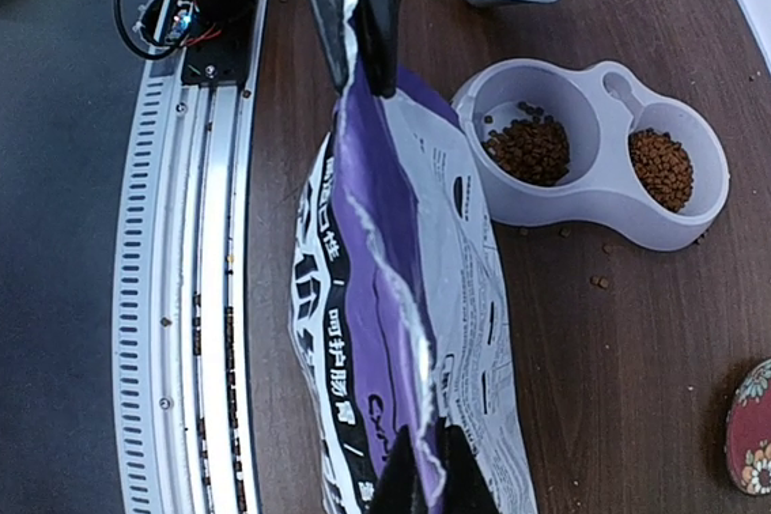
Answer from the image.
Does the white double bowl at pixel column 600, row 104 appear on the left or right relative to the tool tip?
right
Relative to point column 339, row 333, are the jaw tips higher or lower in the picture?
lower
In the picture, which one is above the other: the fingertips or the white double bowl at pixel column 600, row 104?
the white double bowl at pixel column 600, row 104
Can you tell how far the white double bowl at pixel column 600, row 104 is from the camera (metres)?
0.409
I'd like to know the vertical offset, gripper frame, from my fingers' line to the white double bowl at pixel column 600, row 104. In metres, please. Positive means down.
-0.003
